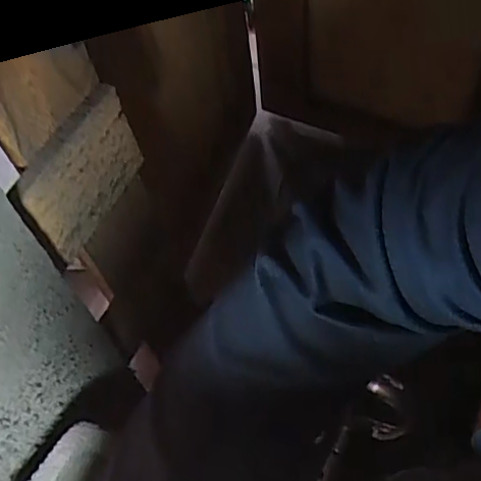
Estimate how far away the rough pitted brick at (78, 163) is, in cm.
50.2
